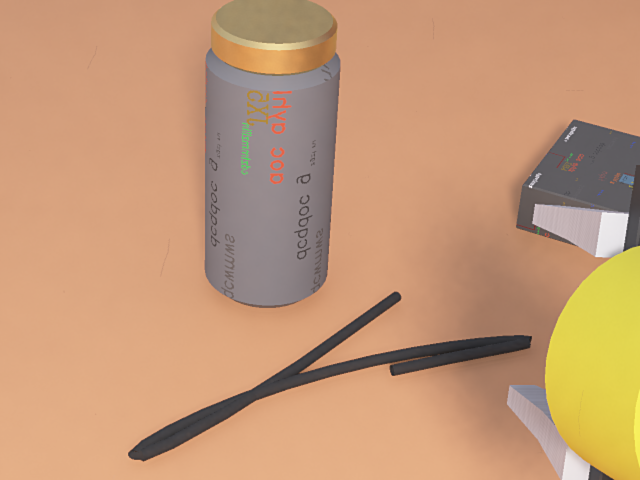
Operator: The jar near <270, 149> and the point at <628, 295>: which of them is farther from the lens?
Options: the jar near <270, 149> | the point at <628, 295>
Robot: the jar near <270, 149>
Operator: The point at <188, 291> and the point at <193, 435>: which of them is farther from the lens?
Options: the point at <188, 291> | the point at <193, 435>
Robot: the point at <188, 291>
Operator: The point at <454, 295> and the point at <301, 44>: which of them is farther from the lens?
Options: the point at <301, 44> | the point at <454, 295>
Robot: the point at <454, 295>
